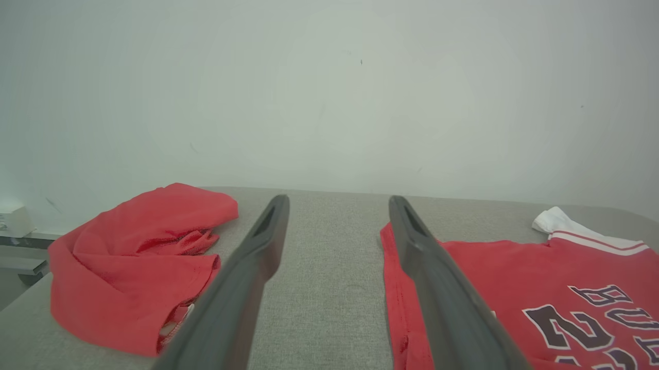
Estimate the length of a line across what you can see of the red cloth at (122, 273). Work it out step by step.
Physical size ≈ 22.5 cm
Edges: (76, 337), (188, 185)
Size in the image = √((188 − 76)² + (337 − 185)²) = 189 px
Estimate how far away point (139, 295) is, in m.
0.228
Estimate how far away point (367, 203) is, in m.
0.444
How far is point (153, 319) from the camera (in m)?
0.200
